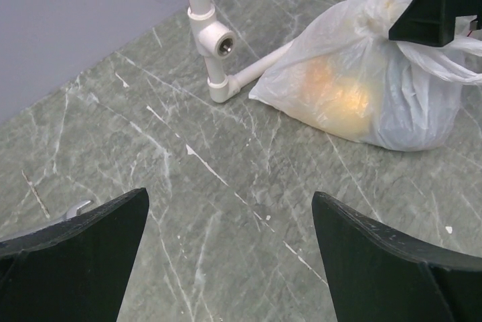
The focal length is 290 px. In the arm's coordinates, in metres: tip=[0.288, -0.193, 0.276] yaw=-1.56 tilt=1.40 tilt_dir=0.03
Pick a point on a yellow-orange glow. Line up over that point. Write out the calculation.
Yellow-orange glow: at (333, 90)
Spot straight below the gripper: (248, 274)
Error right in the picture ≈ 0.126 m
Error up in the picture ≈ 0.240 m
Picture right, in the arm's axes = (cos(yaw), sin(yaw)) = (cos(-1.56), sin(-1.56)) = (0.011, -1.000)
Picture up, in the arm's axes = (-sin(yaw), cos(yaw)) = (1.000, 0.011)
Move = error right × picture right + error up × picture up = 0.126 × (0.011, -1.000) + 0.240 × (1.000, 0.011) = (0.241, -0.123) m
Target = tip + move = (0.288, -0.193) + (0.241, -0.123) = (0.529, -0.316) m
Length of the move = √(0.241² + (-0.123)²) = 0.271 m
Already lined up (within 0.02 m)? 0.271 ≥ 0.02, so no
